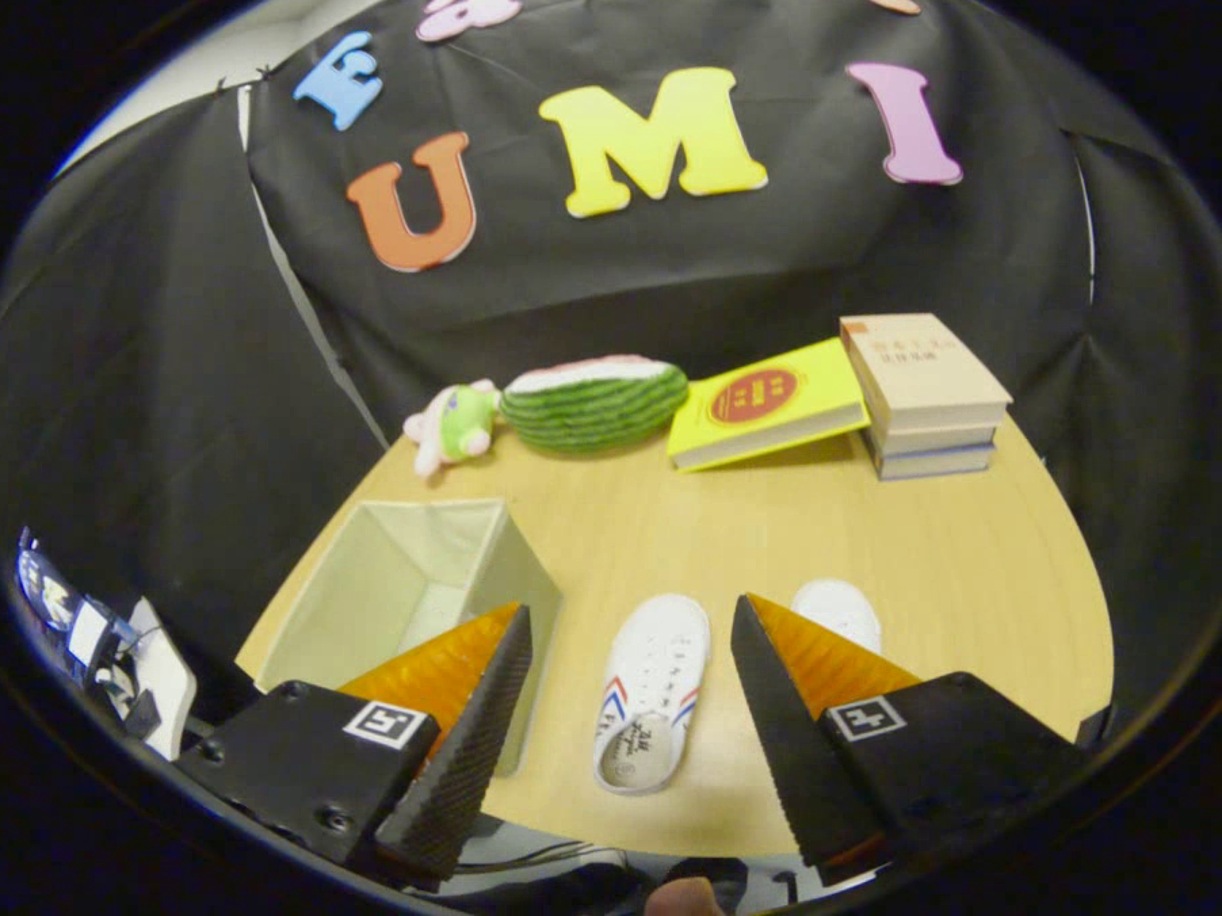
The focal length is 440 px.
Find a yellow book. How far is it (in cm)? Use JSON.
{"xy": [767, 404], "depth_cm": 57.2}
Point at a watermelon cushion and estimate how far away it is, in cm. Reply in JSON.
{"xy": [594, 401], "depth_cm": 62.2}
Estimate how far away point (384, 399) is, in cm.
110.1
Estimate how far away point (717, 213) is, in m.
0.677
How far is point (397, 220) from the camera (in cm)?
78.0
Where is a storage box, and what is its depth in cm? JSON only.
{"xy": [412, 584], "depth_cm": 48.1}
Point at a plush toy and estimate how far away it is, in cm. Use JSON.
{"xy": [453, 424], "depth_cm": 71.2}
